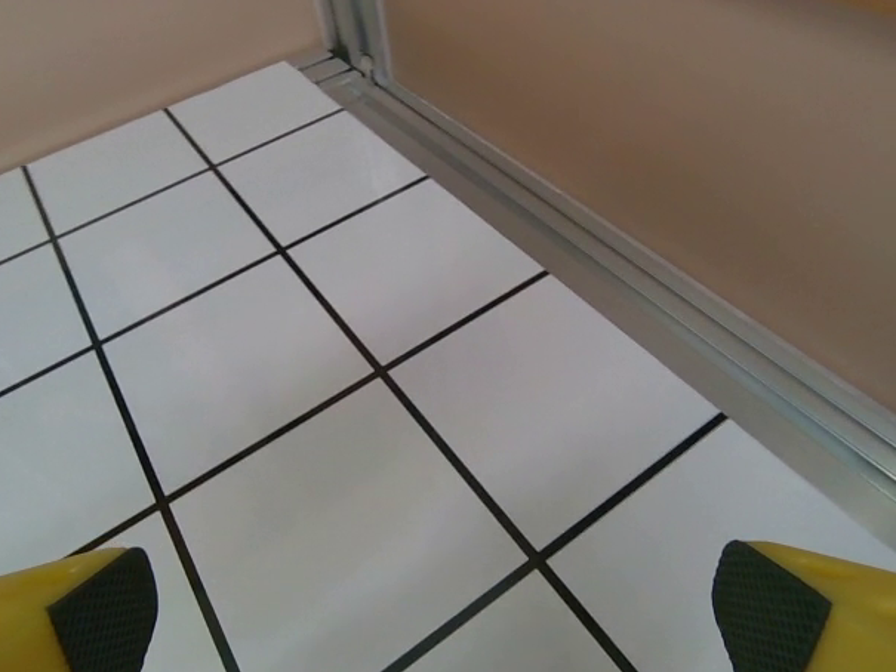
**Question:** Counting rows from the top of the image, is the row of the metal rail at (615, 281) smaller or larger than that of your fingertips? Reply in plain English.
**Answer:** The row number is smaller for the metal rail at (615, 281).

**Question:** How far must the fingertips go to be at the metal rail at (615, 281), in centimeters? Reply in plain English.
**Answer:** The gap is 21 centimetres.

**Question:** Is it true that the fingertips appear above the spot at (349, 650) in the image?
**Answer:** Yes.

